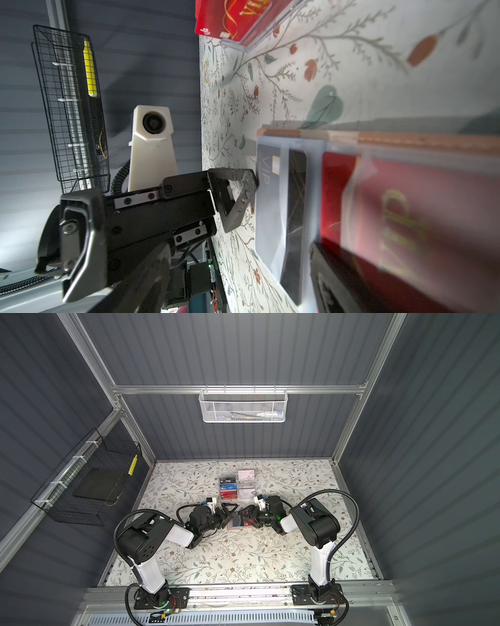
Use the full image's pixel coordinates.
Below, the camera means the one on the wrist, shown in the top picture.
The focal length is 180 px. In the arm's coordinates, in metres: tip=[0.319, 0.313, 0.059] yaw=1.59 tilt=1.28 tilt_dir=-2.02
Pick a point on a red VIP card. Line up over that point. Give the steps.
Red VIP card: pixel (392, 212)
Where the gripper would land: (305, 239)
Offset right in the image: about 0.046 m
Offset up in the image: about 0.030 m
Image right, in the arm's axes = (cos(yaw), sin(yaw)) = (cos(1.59), sin(1.59)) = (-0.019, 1.000)
Image up, in the arm's axes = (-sin(yaw), cos(yaw)) = (-1.000, -0.019)
Move = offset right * image right + offset up * image up = 0.046 * (-0.019, 1.000) + 0.030 * (-1.000, -0.019) = (-0.031, 0.045) m
Target = tip + move = (0.319, 0.313) + (-0.031, 0.045) = (0.288, 0.358) m
Distance to move = sqrt((-0.031)^2 + 0.045^2) = 0.055 m
Already lined up (within 0.02 m)? 0.055 >= 0.02, so no
